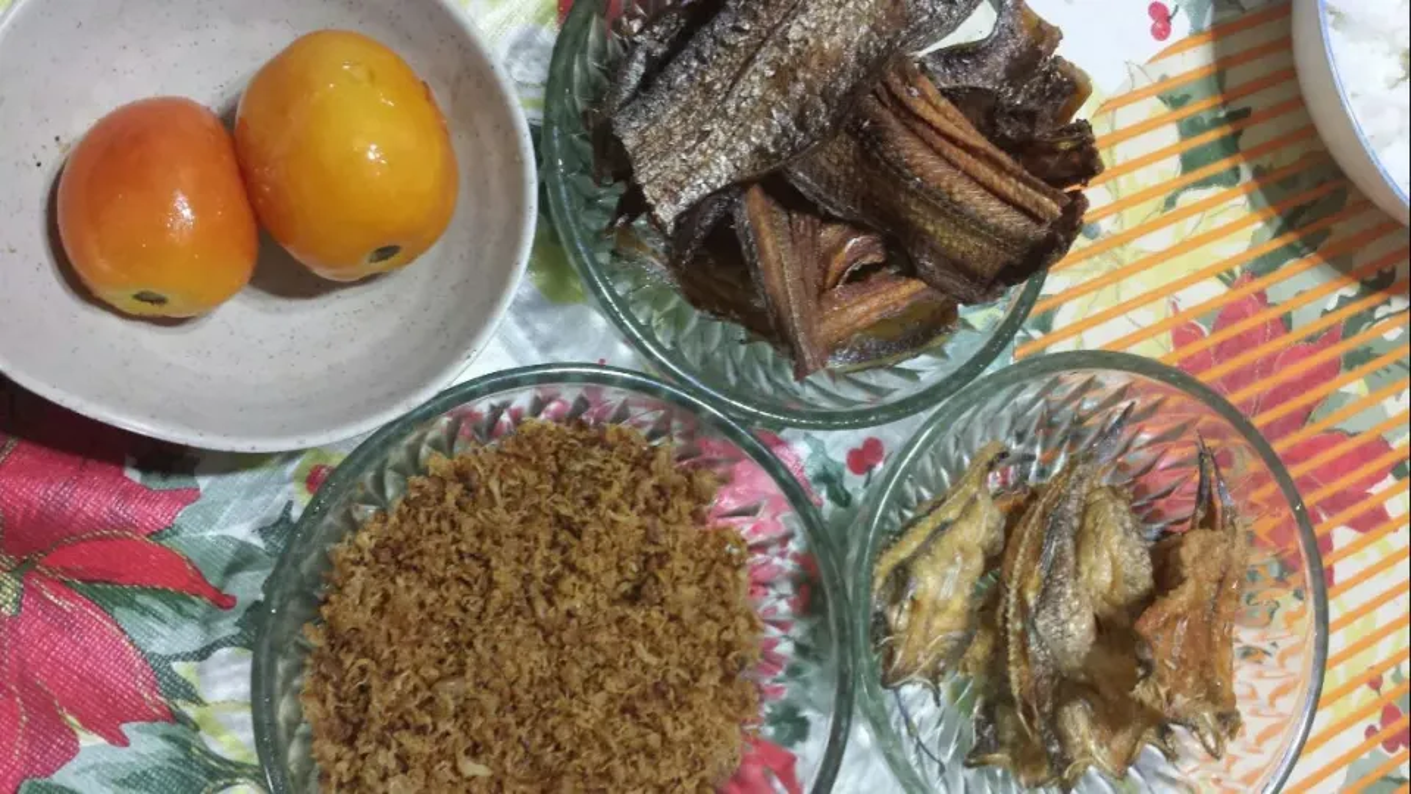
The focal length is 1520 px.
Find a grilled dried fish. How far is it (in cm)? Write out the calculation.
Position in the image: (1198, 616)
Edge pixels: (1207, 449), (1207, 752)
Apparent size = 752 - 449 = 303 px
Physical size ≈ 8.4 cm
Depth = focal length · physical size / apparent size = 1520 · 8.4 / 303 = 42.1 cm
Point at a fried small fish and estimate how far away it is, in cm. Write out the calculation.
Position in the image: (1051, 594)
Edge pixels: (1051, 765), (1131, 406)
Apparent size = √((1131 - 1051)² + (765 - 406)²) = 368 px
Physical size ≈ 10.1 cm
Depth = focal length · physical size / apparent size = 1520 · 10.1 / 368 = 41.7 cm
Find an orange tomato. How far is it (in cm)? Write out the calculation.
Position in the image: (347, 155)
Edge pixels: (297, 40), (394, 266)
Apparent size = √((394 - 297)² + (266 - 40)²) = 246 px
Physical size ≈ 5.9 cm
Depth = focal length · physical size / apparent size = 1520 · 5.9 / 246 = 36.5 cm
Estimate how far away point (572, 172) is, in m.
0.401
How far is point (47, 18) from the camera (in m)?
0.360
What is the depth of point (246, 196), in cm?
37.4
